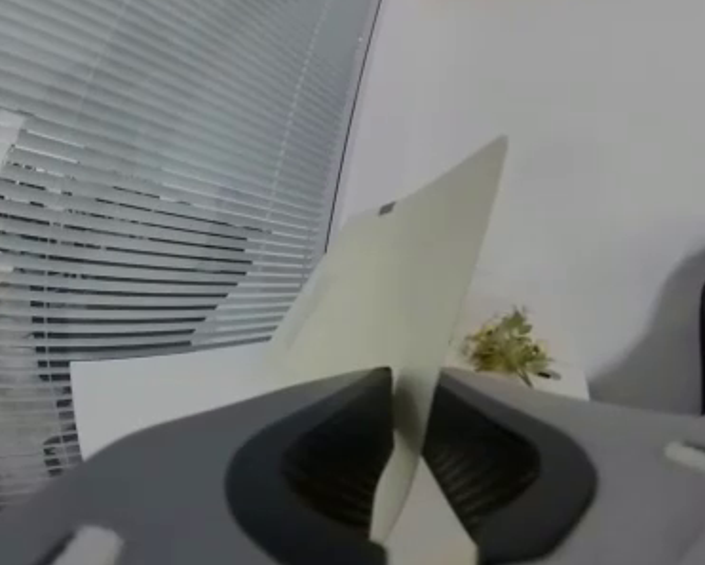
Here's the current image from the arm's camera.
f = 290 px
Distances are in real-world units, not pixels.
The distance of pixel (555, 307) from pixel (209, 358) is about 29.7 inches.
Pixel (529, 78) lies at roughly 23.2 inches from the camera.
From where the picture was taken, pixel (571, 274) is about 22.9 inches away.
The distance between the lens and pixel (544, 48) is 21.4 inches.
